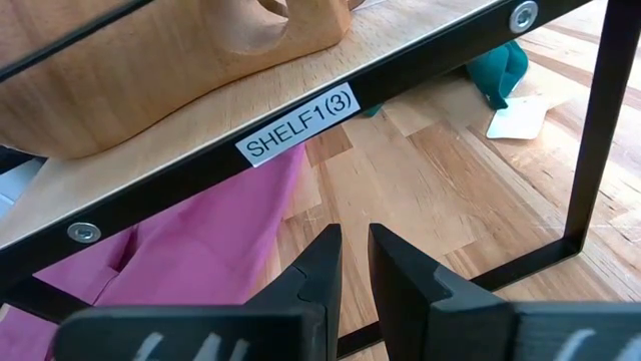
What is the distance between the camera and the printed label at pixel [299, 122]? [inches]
approx. 3 in

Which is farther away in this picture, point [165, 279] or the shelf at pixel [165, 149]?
point [165, 279]

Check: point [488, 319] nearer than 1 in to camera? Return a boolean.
false

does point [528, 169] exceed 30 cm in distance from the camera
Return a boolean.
false

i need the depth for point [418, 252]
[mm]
approx. 81 mm

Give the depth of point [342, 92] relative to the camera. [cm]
approx. 8 cm

